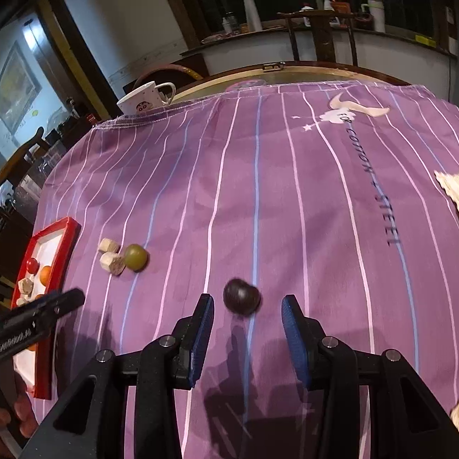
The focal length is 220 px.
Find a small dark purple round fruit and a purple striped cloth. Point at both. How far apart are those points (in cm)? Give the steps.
Small dark purple round fruit: pixel (242, 298), depth ≈ 15.0 cm
Purple striped cloth: pixel (271, 187), depth ≈ 21.8 cm
Gap in the image plane ≈ 10.1 cm
Depth gap = 21.8 - 15.0 = 6.8 cm
Total distance = √(gap in the image plane² + depth gap²) = √(10.1² + 6.8²) = 12.2 cm
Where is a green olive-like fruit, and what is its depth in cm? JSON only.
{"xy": [136, 257], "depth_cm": 19.8}
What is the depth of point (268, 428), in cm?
10.9
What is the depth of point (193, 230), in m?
0.214
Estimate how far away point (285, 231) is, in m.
0.187
